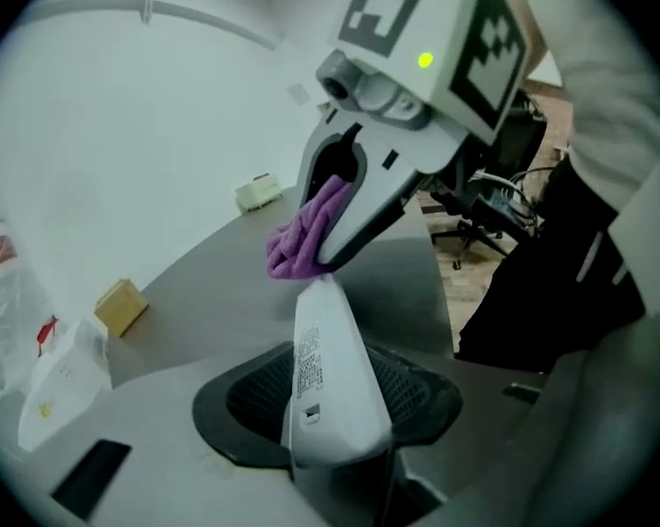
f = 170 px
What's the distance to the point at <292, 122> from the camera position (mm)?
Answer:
About 1180 millimeters from the camera.
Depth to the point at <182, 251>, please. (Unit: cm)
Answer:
About 54.9 centimeters.
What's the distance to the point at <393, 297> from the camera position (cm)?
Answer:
Around 14.5 centimeters.
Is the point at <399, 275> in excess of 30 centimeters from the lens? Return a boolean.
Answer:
false
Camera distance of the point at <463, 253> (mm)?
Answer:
I'd say 1133 millimeters.
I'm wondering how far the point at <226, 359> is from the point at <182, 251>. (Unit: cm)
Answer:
65.5 centimeters or so.
